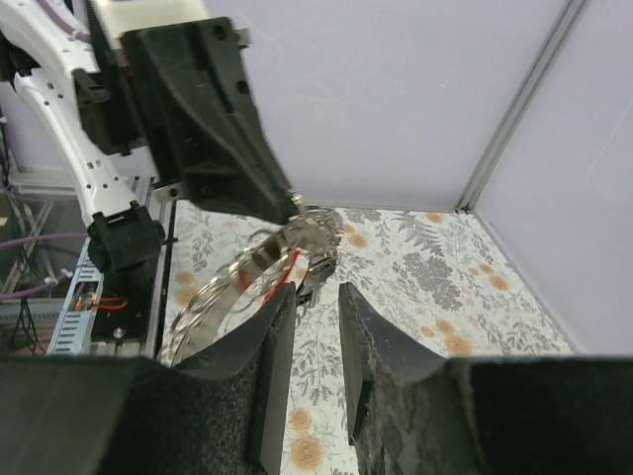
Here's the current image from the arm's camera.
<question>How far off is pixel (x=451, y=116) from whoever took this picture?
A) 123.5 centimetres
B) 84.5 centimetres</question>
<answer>B</answer>
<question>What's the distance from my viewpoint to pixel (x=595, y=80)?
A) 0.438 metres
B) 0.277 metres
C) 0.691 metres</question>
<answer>C</answer>
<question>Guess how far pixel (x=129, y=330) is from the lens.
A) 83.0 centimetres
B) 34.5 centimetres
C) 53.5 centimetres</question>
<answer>C</answer>
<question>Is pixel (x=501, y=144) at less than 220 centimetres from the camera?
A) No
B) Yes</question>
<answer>B</answer>
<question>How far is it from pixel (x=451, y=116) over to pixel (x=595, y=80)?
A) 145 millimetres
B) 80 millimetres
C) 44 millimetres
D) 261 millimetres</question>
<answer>D</answer>
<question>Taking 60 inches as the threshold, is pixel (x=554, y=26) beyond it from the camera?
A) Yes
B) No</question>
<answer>B</answer>
